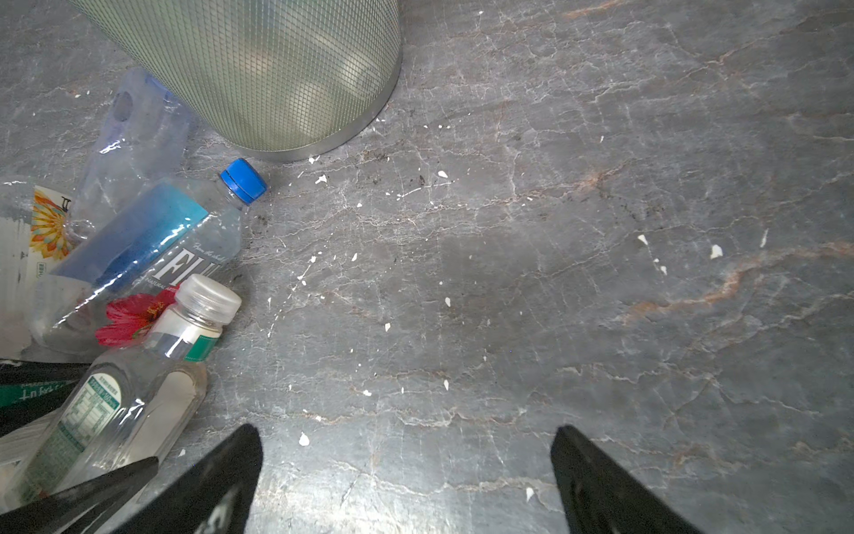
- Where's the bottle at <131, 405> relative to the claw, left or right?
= left
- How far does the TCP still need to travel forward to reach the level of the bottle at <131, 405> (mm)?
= 71
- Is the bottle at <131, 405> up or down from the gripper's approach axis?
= down
